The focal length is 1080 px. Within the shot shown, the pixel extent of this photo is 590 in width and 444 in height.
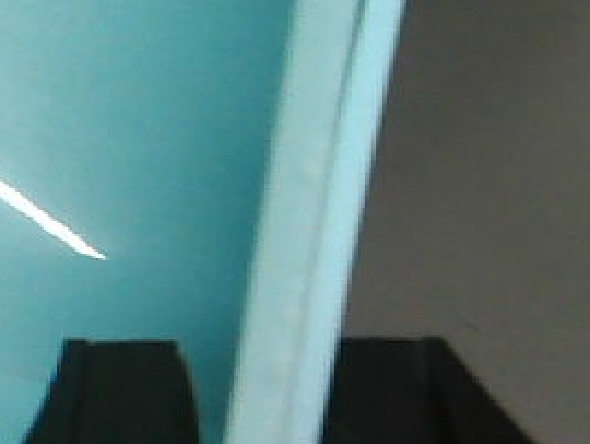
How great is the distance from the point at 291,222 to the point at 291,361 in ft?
0.061

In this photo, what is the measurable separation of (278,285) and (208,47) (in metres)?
0.108

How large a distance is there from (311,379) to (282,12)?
0.404 ft

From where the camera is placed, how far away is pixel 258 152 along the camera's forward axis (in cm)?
20.7

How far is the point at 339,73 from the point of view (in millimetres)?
116

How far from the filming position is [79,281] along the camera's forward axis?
20.5 centimetres

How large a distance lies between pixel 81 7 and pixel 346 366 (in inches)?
4.75

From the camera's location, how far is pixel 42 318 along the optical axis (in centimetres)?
20.4

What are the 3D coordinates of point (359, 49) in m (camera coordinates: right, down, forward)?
(0.007, -0.019, 0.116)

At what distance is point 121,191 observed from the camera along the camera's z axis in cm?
20.3

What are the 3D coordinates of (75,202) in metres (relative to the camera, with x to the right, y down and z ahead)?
(-0.041, -0.004, 0.202)

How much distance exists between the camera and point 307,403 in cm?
9.9

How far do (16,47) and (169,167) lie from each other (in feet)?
0.121

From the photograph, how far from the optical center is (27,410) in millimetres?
206

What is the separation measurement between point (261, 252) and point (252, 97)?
102mm

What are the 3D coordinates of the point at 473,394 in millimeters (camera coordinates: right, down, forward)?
(16, 15, 100)

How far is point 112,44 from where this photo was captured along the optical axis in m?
0.204

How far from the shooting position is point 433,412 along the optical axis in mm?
99
